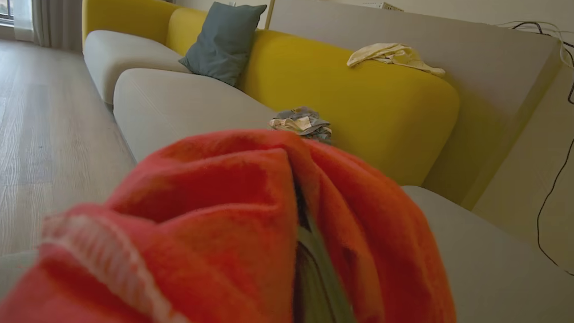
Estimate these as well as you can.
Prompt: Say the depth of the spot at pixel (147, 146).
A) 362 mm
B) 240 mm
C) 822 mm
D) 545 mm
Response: C

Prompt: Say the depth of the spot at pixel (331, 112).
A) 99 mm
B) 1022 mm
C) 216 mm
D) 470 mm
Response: B

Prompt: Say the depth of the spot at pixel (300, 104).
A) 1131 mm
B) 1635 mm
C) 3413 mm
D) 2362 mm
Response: A

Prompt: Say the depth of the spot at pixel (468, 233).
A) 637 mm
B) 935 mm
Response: A

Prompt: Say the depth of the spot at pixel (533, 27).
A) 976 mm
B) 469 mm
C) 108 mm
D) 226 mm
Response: A

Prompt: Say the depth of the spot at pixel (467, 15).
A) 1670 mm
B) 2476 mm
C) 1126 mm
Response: C

